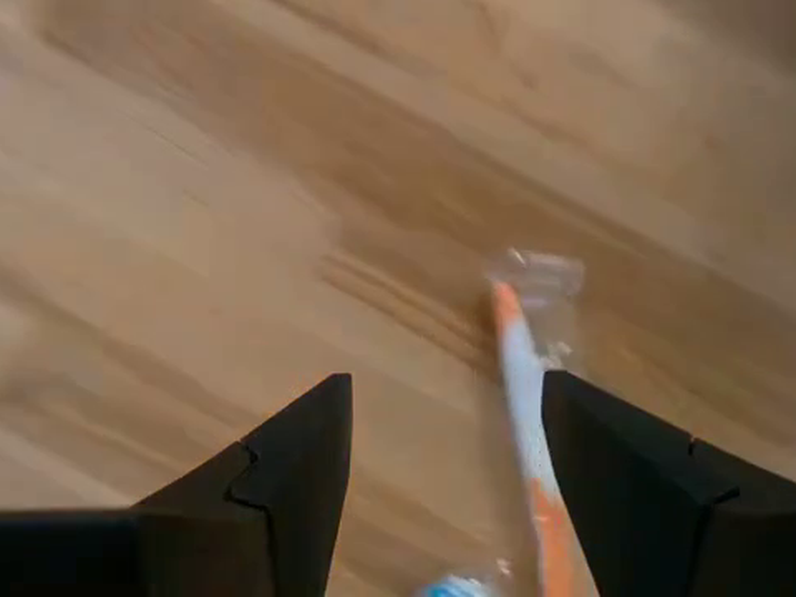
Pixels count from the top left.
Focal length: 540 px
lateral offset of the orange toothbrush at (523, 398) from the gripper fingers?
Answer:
Right 1.1 inches.
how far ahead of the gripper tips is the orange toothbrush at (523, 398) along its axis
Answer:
2.1 inches.
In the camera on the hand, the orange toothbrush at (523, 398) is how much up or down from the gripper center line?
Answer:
Down 1.4 inches.
